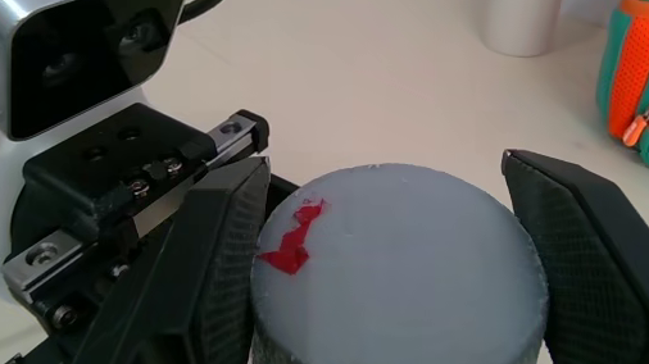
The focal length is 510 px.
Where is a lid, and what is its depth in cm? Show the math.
Position in the image: (398, 287)
Endpoints: (252, 301), (547, 301)
Span in pixels = 547 − 252 = 295 px
Real span ≈ 4.5 cm
Depth = focal length × real span / span in pixels = 510 × 4.5 / 295 = 7.8 cm
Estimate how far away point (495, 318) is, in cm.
7.4
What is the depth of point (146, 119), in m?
0.14
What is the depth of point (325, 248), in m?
0.09
